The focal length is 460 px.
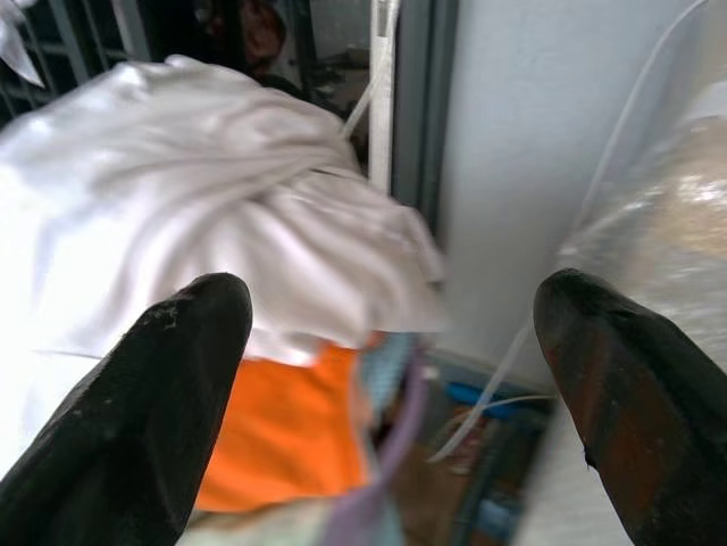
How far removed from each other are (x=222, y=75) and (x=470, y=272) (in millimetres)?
676

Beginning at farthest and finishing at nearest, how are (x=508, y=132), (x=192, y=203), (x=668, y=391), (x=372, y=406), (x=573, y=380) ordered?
1. (x=508, y=132)
2. (x=372, y=406)
3. (x=192, y=203)
4. (x=573, y=380)
5. (x=668, y=391)

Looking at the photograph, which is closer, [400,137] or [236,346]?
[236,346]

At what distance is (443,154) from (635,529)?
80.8 cm

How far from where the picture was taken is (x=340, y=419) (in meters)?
0.289

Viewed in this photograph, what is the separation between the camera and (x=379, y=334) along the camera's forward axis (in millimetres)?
321

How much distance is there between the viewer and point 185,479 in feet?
0.232

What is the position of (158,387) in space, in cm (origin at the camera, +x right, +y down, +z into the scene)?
(-2.9, 1.6, 6.3)

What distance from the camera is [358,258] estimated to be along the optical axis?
0.294 m

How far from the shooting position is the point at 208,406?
0.080m

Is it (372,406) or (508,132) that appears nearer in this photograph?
(372,406)

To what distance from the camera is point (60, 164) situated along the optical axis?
238 millimetres

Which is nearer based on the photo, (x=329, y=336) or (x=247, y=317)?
(x=247, y=317)

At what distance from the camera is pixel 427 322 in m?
0.352

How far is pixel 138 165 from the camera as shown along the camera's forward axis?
248mm

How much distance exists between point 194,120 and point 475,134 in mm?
589

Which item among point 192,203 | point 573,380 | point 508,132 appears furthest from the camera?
point 508,132

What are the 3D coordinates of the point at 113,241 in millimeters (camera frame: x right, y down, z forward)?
(-123, -15, 218)

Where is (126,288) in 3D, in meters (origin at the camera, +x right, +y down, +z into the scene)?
(-0.118, 0.008, 0.220)

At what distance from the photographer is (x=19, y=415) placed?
0.222 metres

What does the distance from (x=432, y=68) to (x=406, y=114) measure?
8.1cm

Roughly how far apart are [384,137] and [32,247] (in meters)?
0.678
